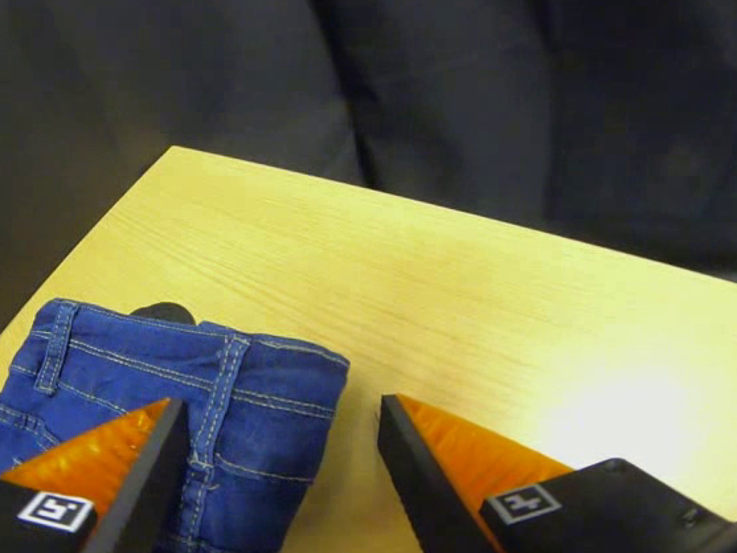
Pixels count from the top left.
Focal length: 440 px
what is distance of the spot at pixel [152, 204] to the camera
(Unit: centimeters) Approximately 25.1 cm.
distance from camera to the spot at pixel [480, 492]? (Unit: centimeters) Roughly 8.8 cm from the viewpoint.
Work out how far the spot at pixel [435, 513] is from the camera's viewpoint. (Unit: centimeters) Close to 9.1 cm.
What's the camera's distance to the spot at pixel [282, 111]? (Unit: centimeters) 38.7 cm from the camera.
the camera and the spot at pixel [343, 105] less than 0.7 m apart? yes
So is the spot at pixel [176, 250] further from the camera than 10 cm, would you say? yes
